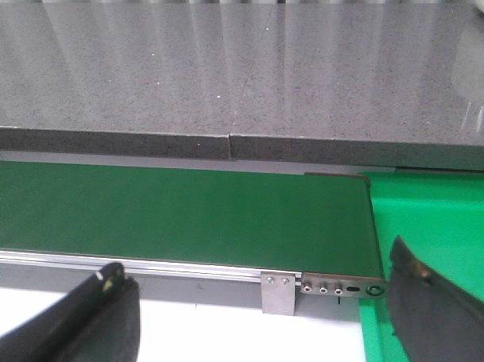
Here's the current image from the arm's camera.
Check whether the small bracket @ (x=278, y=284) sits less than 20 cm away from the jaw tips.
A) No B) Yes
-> A) No
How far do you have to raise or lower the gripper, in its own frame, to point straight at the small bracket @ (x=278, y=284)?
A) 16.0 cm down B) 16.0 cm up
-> A) 16.0 cm down
